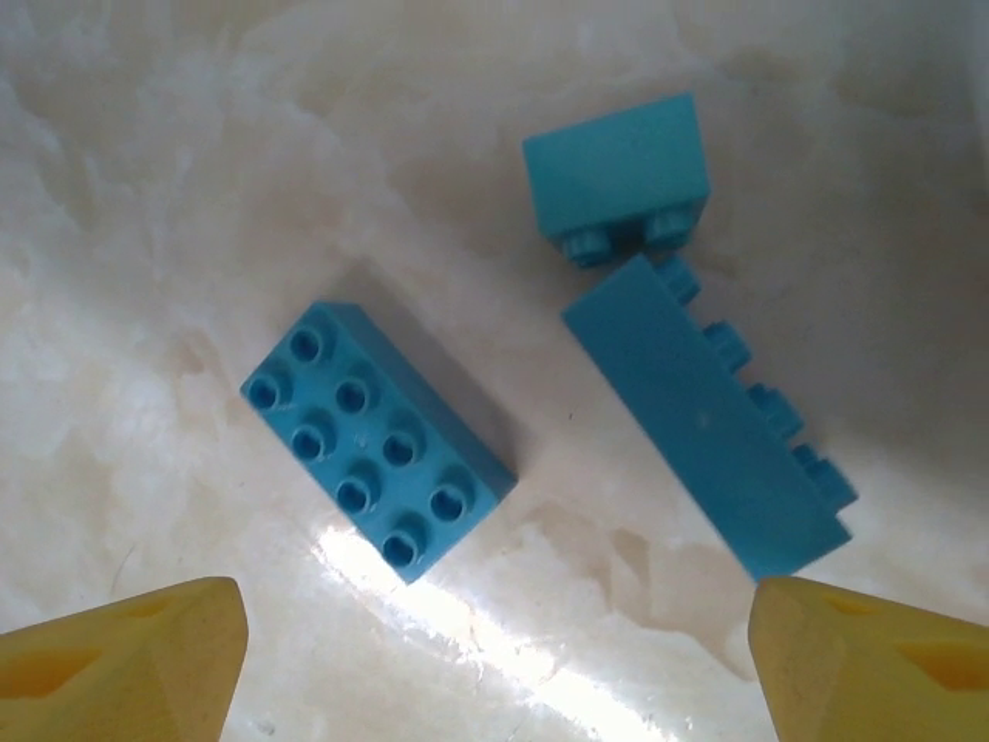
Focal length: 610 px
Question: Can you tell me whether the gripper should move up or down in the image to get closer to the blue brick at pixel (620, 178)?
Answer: up

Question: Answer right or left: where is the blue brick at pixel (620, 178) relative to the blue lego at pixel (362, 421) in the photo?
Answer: right

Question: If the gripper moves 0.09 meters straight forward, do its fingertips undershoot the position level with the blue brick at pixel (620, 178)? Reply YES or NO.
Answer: NO

